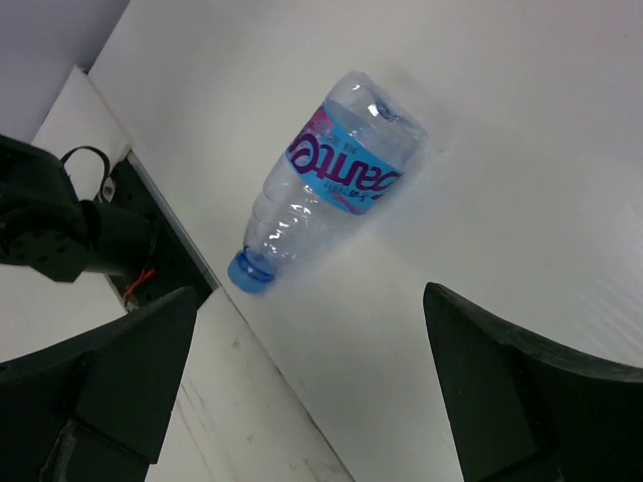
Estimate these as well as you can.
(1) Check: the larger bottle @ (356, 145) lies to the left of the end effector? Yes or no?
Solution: no
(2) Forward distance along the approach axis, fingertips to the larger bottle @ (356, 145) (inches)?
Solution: 3.9
